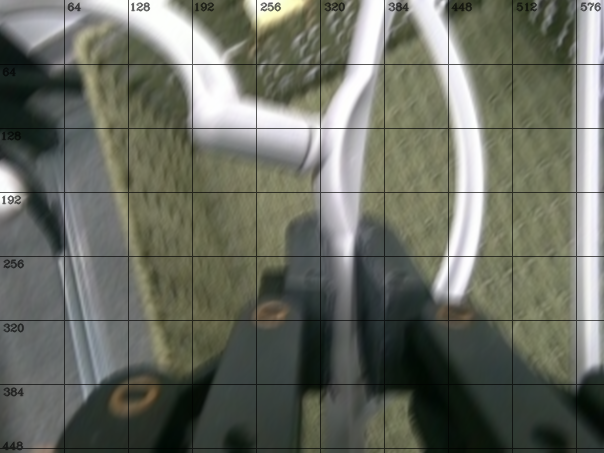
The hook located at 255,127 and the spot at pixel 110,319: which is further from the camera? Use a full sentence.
Between the hook located at 255,127 and the spot at pixel 110,319, the object deeper in the scene is the spot at pixel 110,319.
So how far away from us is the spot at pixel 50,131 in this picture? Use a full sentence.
In camera coordinates, the spot at pixel 50,131 has a depth of 1167 mm.
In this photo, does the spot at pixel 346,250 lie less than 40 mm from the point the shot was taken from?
no
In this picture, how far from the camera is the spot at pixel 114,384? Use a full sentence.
From where the picture was taken, the spot at pixel 114,384 is about 60 mm away.
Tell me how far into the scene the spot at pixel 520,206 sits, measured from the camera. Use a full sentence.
From the lens, the spot at pixel 520,206 is about 245 mm away.
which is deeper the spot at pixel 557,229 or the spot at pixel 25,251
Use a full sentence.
Measured from the camera, the farther of the spot at pixel 557,229 and the spot at pixel 25,251 is the spot at pixel 25,251.
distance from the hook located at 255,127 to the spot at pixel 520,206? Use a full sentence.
The spot at pixel 520,206 lies at a distance from the hook located at 255,127 of about 218 mm.
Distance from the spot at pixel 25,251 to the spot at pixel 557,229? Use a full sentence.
The actual distance between the spot at pixel 557,229 and the spot at pixel 25,251 is close to 1274 mm.
